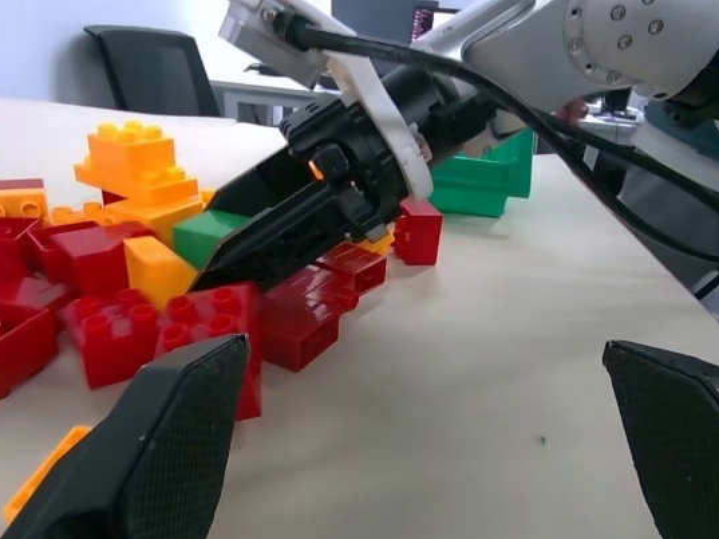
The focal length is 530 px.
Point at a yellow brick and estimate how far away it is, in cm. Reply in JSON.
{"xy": [164, 276], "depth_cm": 21.4}
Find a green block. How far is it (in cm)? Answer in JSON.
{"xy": [198, 236], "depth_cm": 23.5}
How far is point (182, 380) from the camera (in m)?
0.073
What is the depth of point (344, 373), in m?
0.224
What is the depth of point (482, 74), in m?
0.200
